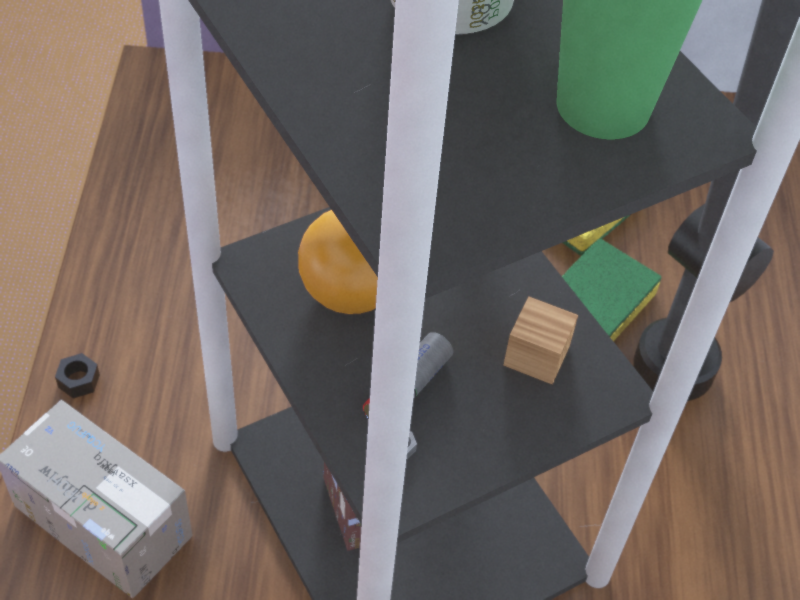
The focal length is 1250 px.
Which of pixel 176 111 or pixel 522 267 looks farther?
pixel 522 267

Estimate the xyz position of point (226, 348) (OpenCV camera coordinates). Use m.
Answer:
(-0.131, 0.037, 0.943)

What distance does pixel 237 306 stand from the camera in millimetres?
836

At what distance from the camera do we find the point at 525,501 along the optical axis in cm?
102.8

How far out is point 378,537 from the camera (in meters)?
0.703

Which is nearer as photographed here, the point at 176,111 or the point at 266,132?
the point at 176,111

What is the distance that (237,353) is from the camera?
1.115 metres

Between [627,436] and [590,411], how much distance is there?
0.298 metres

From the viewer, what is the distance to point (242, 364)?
1.108 metres

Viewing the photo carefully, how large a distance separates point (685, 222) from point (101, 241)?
54.7 cm

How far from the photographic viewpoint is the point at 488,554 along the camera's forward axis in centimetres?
99.7

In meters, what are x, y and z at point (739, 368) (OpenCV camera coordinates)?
(0.309, 0.062, 1.135)

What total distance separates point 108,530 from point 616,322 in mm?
484

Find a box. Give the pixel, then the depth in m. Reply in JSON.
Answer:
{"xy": [96, 497], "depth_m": 0.935}

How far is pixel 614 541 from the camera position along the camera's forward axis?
3.055 ft

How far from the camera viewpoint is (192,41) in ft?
2.307

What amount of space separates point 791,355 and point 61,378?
0.655 meters

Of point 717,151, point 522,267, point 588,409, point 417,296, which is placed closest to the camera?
point 417,296
